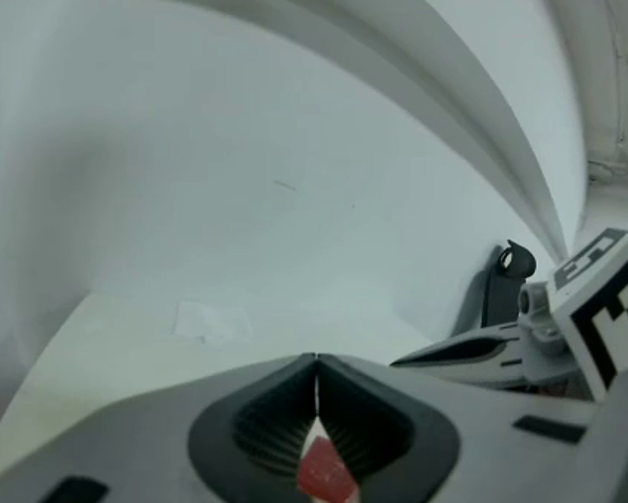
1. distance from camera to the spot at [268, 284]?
18.5 in
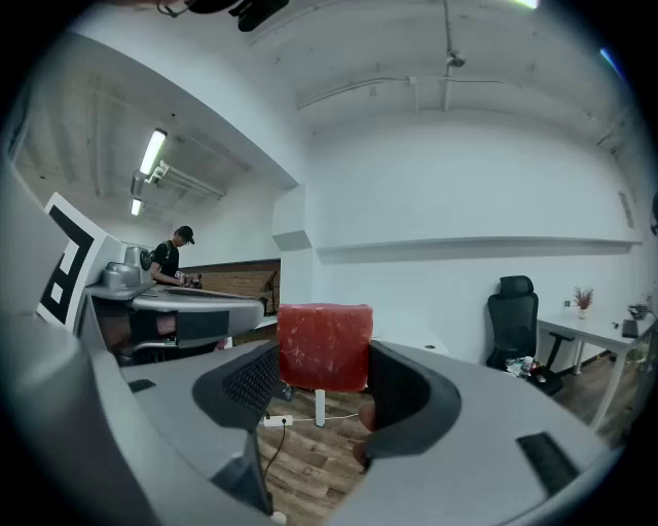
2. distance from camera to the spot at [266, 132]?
42.7 in
